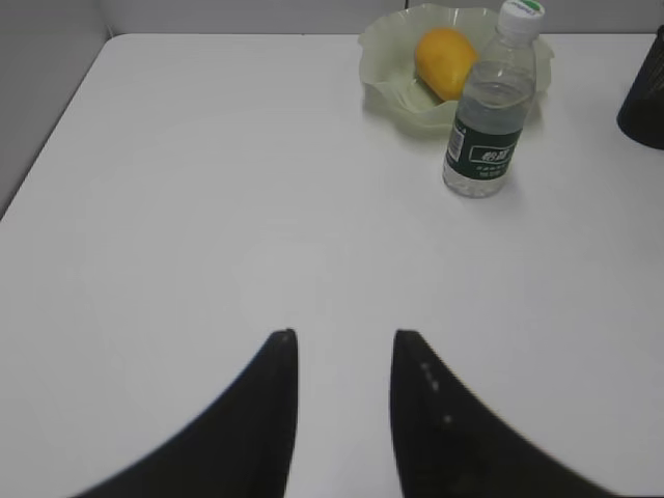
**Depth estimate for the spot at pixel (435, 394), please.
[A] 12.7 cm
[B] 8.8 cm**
B

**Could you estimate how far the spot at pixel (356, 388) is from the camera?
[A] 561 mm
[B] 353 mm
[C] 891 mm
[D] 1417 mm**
B

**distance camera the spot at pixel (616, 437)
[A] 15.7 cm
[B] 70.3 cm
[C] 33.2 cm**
C

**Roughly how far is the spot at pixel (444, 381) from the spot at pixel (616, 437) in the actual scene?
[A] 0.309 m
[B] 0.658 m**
A

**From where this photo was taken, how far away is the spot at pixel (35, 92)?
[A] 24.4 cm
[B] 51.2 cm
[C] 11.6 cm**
B

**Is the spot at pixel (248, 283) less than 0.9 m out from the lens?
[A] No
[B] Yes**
B

